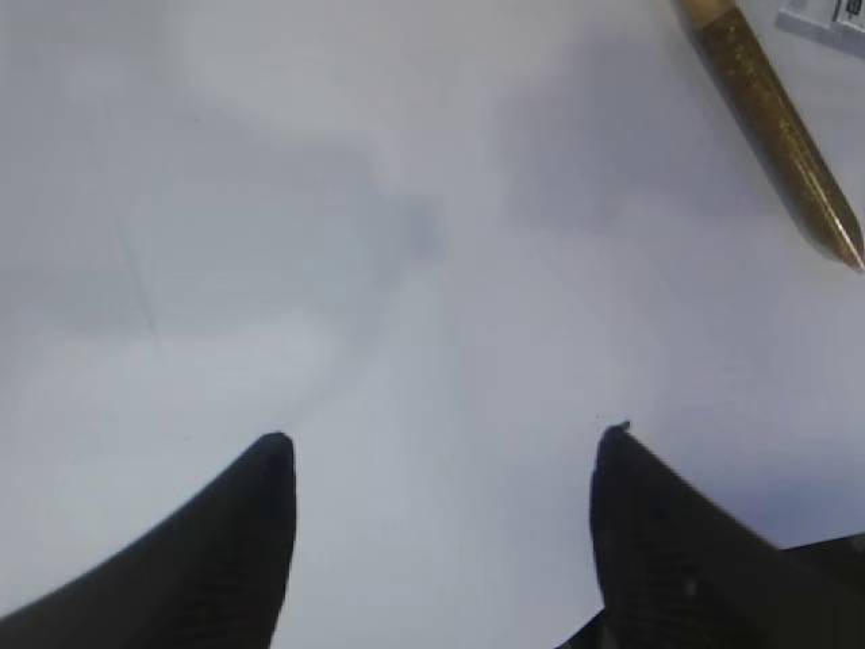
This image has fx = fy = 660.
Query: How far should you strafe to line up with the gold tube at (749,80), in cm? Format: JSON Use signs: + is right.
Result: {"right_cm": 9.9}
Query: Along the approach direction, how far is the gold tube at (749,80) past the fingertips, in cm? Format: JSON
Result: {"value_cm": 12.7}
